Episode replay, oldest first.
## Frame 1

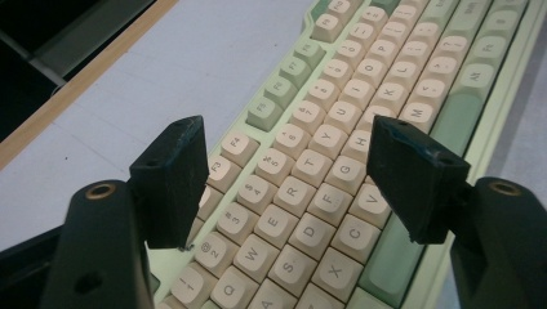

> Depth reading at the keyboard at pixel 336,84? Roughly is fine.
178 millimetres.
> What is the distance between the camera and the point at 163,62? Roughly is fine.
314 millimetres.
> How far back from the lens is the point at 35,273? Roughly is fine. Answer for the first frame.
62 millimetres.
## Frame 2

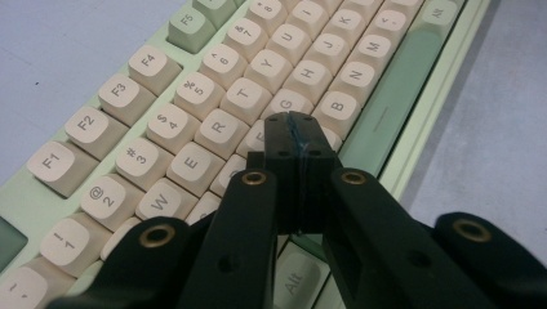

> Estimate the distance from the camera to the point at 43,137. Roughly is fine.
161 millimetres.
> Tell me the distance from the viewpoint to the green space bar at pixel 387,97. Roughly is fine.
120 millimetres.
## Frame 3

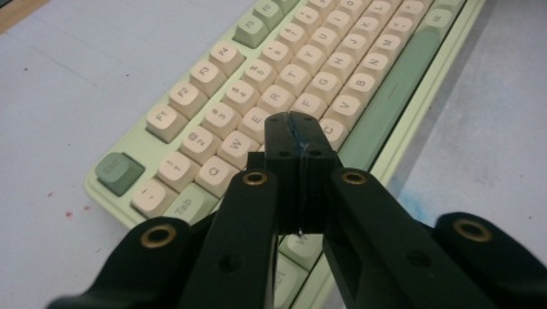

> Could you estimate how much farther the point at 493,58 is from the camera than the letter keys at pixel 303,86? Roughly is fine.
26 millimetres.
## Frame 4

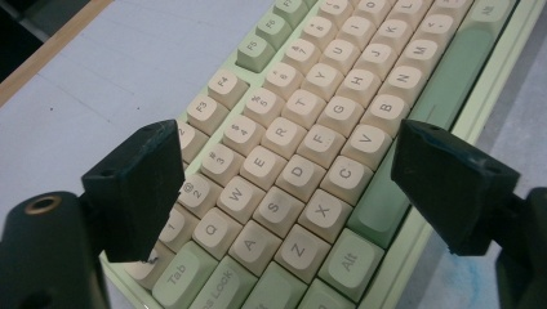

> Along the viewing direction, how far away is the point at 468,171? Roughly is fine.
69 millimetres.
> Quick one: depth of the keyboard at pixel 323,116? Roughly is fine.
137 millimetres.
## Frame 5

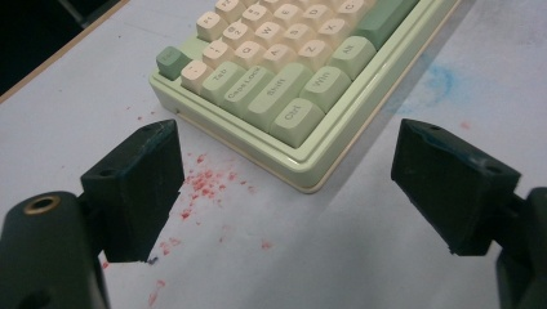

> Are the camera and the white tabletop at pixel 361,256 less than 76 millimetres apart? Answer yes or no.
No.
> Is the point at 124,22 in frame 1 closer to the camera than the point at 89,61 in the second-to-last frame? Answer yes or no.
No.
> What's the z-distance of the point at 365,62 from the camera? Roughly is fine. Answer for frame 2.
130 millimetres.
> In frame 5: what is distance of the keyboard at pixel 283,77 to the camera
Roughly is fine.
145 millimetres.
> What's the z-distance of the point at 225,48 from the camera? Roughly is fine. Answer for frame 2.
129 millimetres.
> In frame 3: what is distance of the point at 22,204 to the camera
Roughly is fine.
187 millimetres.
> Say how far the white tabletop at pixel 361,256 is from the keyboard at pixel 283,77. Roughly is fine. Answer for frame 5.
93 millimetres.
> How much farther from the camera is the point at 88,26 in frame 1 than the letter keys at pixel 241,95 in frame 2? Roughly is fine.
1260 millimetres.
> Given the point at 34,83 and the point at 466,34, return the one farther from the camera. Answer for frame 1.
The point at 34,83.
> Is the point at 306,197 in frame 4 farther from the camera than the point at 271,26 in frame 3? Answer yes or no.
No.
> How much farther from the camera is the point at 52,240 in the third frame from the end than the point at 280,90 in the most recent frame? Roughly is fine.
31 millimetres.
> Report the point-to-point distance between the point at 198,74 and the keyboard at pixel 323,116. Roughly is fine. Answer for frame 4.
131 millimetres.
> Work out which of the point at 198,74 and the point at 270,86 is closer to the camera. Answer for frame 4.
The point at 270,86.
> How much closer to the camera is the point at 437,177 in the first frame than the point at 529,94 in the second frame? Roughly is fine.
73 millimetres.
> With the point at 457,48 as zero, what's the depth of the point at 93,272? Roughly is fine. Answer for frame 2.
-40 millimetres.
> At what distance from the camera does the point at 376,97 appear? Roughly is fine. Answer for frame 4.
137 millimetres.
